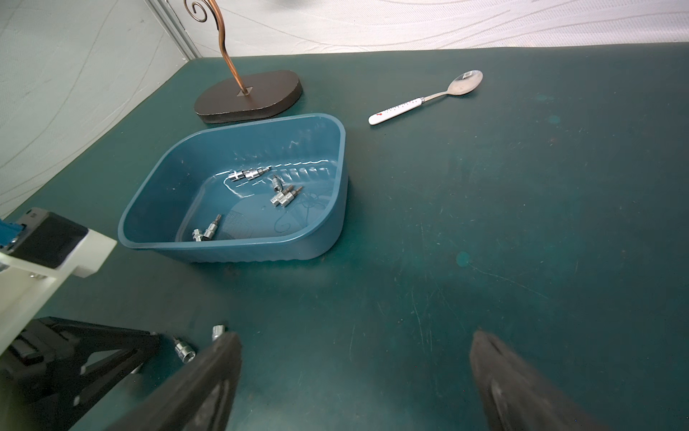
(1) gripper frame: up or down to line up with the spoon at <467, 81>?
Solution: up
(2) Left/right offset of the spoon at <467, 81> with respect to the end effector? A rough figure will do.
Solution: 18 centimetres right
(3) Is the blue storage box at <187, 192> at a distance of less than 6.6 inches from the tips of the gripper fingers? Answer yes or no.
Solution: no
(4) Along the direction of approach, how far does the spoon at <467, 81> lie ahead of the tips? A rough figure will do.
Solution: 36 centimetres
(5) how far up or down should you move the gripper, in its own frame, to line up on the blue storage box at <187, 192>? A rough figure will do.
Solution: 4 centimetres down
